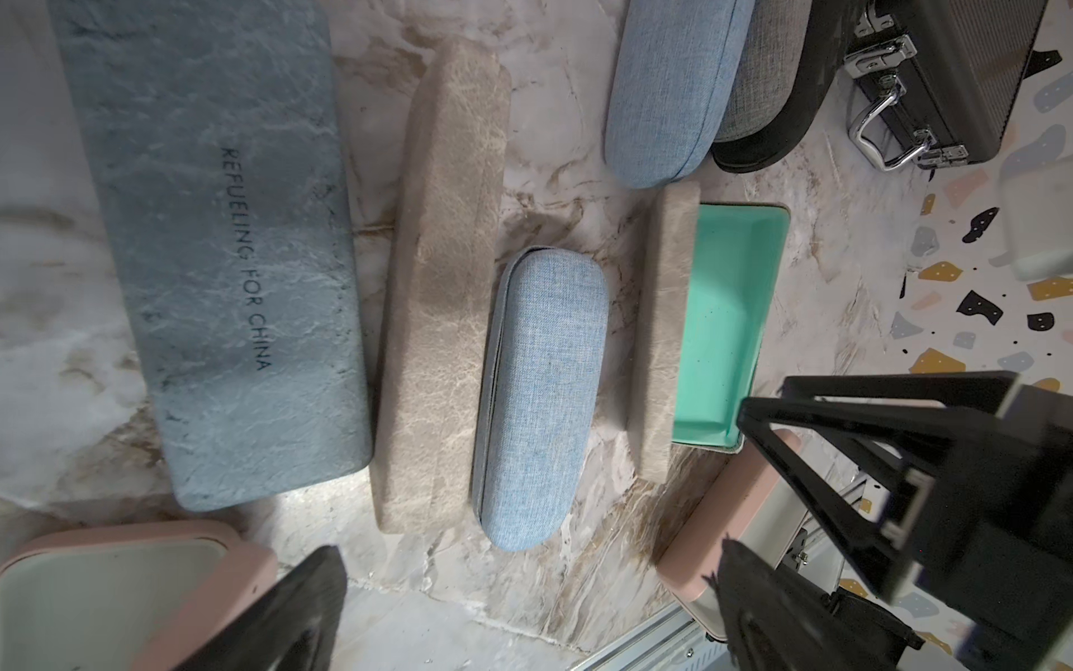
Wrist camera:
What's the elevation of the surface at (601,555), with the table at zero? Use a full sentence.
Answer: Relative to the table, the height of the surface at (601,555) is 0.0 centimeters.
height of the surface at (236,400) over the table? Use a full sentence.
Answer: Measured up from the table, the surface at (236,400) is at 3.3 centimeters.
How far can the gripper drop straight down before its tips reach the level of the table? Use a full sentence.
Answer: The tool tip's height over the table is 12.1 centimeters.
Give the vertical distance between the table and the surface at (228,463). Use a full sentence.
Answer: Relative to the table, the height of the surface at (228,463) is 3.3 centimeters.
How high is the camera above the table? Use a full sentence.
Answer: The camera is 18.9 centimeters above the table.
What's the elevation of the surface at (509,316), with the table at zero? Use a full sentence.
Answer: Measured up from the table, the surface at (509,316) is at 2.3 centimeters.
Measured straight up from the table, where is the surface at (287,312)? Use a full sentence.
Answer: Measured up from the table, the surface at (287,312) is at 3.4 centimeters.
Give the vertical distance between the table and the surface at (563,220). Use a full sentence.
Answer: Measured up from the table, the surface at (563,220) is at 0.0 centimeters.
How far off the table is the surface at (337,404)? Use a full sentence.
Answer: Measured up from the table, the surface at (337,404) is at 3.4 centimeters.
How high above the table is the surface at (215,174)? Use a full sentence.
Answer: The surface at (215,174) is 3.3 centimeters above the table.
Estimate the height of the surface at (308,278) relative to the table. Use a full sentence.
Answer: Relative to the table, the height of the surface at (308,278) is 3.4 centimeters.
